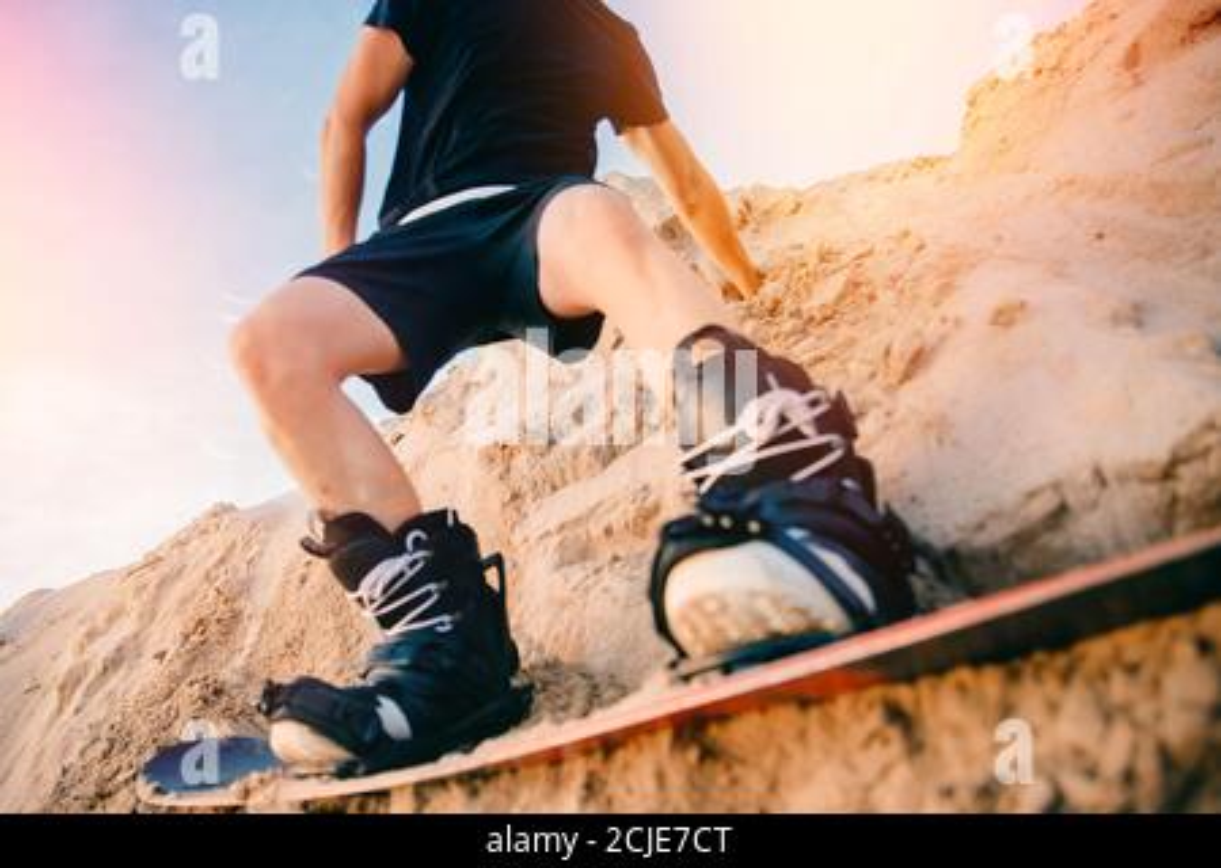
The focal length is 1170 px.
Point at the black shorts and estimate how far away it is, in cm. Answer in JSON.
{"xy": [457, 283], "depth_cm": 160.0}
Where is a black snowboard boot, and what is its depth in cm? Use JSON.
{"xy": [774, 514], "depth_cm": 109.4}
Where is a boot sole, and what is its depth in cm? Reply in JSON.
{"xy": [402, 755], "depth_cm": 130.2}
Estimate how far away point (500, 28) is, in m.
1.809
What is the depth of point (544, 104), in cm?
179.4
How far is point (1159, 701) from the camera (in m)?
0.942
